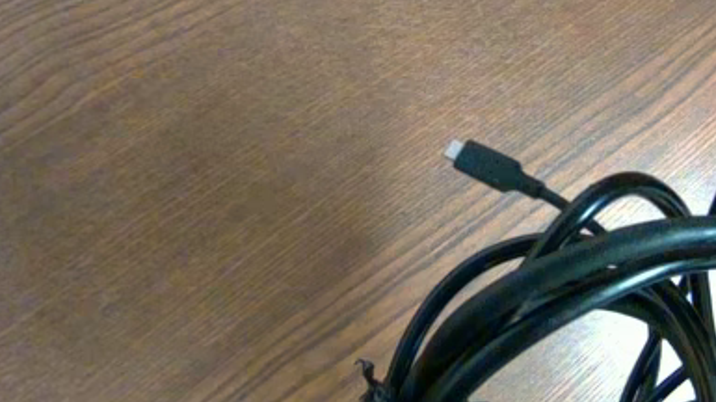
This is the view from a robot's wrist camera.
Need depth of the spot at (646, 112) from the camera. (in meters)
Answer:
0.304
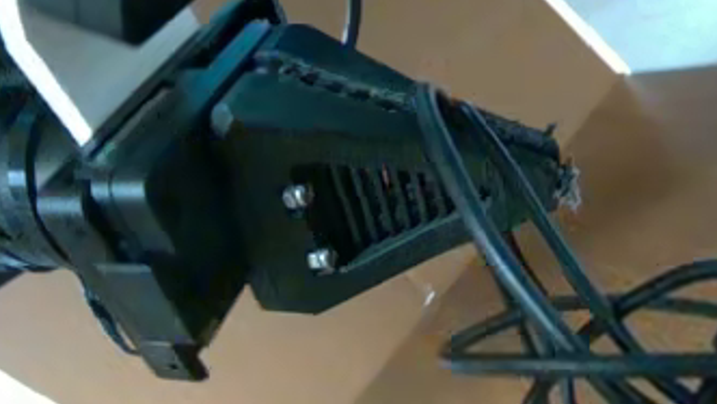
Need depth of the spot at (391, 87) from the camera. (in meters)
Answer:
0.176
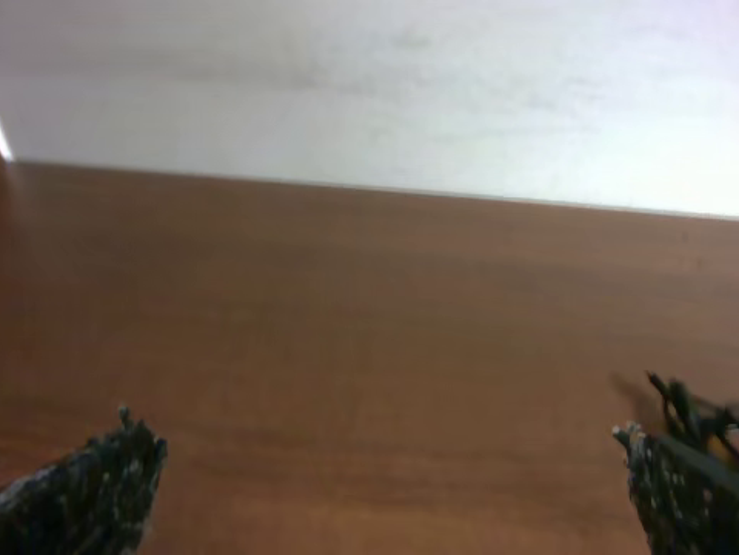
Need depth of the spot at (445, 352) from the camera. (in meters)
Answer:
0.370
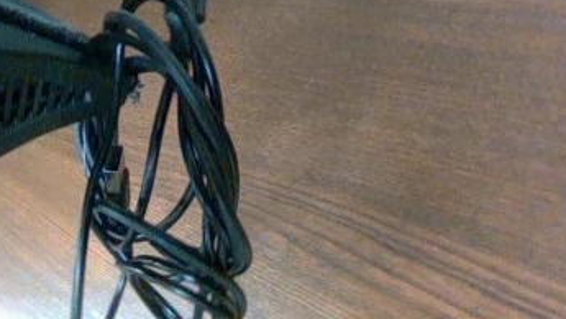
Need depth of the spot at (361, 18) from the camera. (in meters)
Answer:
0.348
